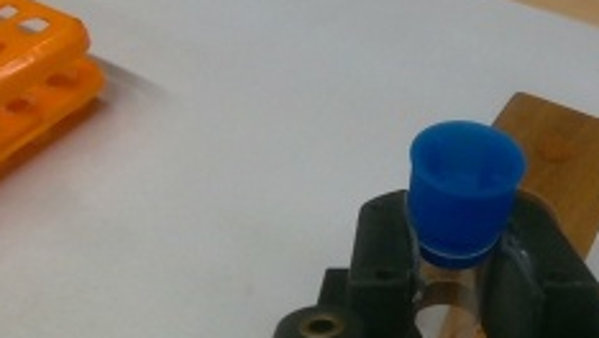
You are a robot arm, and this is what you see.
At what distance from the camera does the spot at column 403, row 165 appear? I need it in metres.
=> 0.251
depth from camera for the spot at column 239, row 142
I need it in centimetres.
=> 27.7
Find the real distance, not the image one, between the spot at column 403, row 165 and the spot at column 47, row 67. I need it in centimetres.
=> 16.2
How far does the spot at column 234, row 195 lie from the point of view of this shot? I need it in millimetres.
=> 253
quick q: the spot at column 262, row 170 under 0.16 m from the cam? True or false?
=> False.
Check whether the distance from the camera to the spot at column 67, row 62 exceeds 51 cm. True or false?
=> False.
